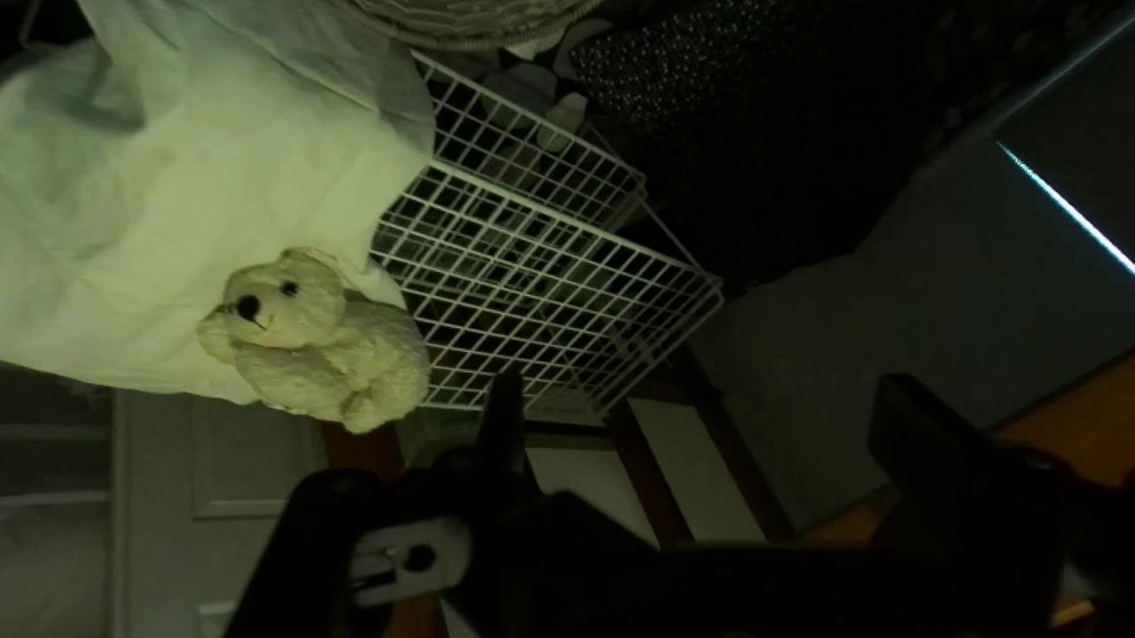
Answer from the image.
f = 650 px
need width of the white fluffy toy at 324,348
Answer in a sentence.
=> That'd be about 100 millimetres.
Depth estimate for the white fluffy toy at 324,348, please. Tell me briefly.
=> About 435 millimetres.
Report the longest visible dimension of the white fluffy toy at 324,348. Tell me briefly.
=> Somewhere around 160 millimetres.
